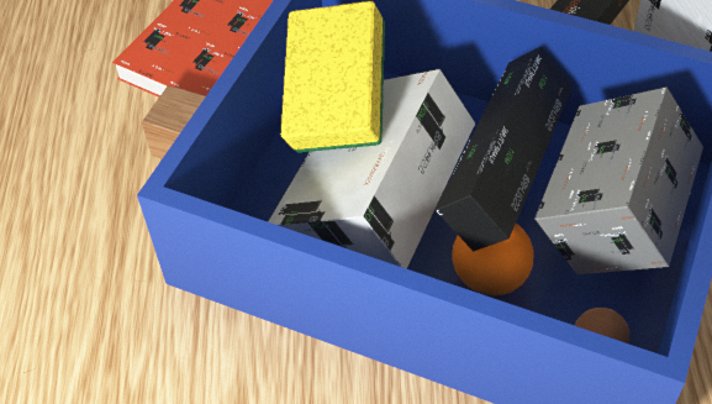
Q: Pick the farther one: the spot at pixel [607, 14] or the sponge @ [333, 78].
A: spot at pixel [607, 14]
Q: Depth reading at the book @ [199, 30]? Give it in centimeters.
A: 99.7
Q: Estimate depth: the spot at pixel [433, 51]. Give it in centimeters.
A: 93.5
Q: The spot at pixel [0, 87] — depth? Give it in centimeters.
A: 99.2
Q: Camera-to-spot at pixel [645, 202] range? Give it in centimeters.
A: 74.2
